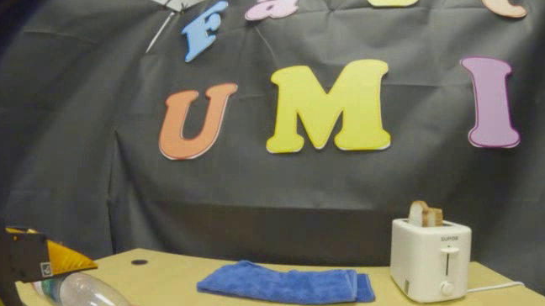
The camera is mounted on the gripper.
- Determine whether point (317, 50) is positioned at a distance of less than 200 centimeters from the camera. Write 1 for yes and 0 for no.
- 1
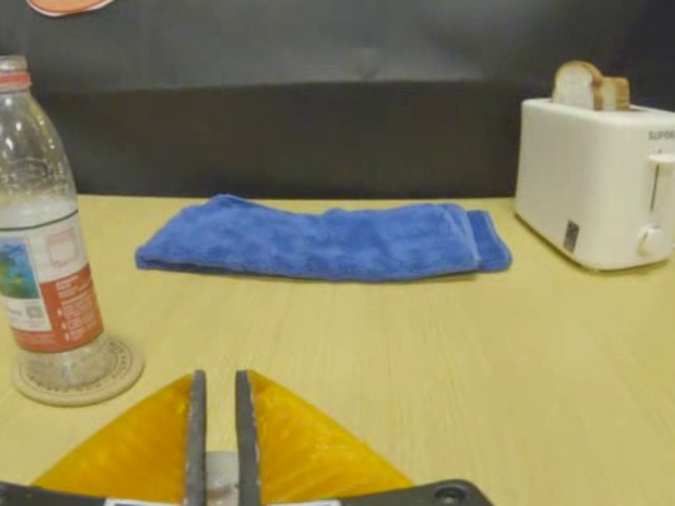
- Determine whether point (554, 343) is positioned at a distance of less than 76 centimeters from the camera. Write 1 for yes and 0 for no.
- 1
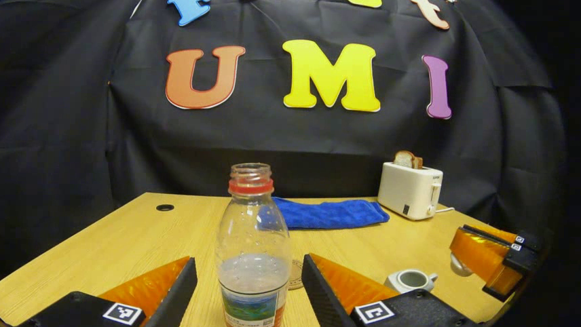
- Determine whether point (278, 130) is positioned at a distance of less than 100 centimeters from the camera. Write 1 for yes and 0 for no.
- 1
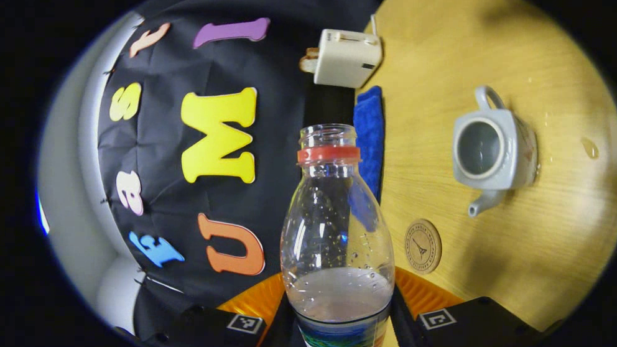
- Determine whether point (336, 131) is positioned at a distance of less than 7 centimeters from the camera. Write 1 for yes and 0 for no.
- 0
